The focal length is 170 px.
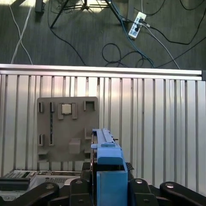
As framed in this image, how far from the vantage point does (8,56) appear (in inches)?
54.98

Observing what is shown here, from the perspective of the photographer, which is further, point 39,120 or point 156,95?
point 156,95

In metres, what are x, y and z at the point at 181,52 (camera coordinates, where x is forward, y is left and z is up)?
(1.547, -0.697, 0.445)

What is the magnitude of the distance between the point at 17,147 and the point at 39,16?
4.217 feet

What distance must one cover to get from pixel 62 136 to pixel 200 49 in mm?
1548

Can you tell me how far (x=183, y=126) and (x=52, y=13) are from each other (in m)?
1.398

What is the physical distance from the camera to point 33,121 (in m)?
0.571

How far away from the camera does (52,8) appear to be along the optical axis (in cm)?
145.3

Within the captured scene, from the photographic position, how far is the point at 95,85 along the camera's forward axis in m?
0.602

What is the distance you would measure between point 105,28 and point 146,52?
1.356 ft

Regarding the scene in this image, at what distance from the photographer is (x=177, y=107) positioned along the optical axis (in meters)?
0.626

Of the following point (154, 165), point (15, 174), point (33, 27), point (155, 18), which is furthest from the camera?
point (155, 18)

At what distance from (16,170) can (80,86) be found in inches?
13.86

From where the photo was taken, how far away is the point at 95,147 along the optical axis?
148mm

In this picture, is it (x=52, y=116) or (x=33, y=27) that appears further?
(x=33, y=27)

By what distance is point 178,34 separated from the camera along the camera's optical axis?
1.555 m

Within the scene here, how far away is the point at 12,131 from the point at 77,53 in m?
1.035

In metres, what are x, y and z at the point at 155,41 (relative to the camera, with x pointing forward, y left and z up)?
(1.529, -0.468, 0.545)

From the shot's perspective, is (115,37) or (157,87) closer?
(157,87)

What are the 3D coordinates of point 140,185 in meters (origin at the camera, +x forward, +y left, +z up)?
(0.114, -0.025, -0.055)

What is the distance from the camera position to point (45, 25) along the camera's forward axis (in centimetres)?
144.0

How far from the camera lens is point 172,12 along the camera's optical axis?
5.116 feet

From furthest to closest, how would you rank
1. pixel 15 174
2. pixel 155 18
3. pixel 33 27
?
pixel 155 18, pixel 33 27, pixel 15 174
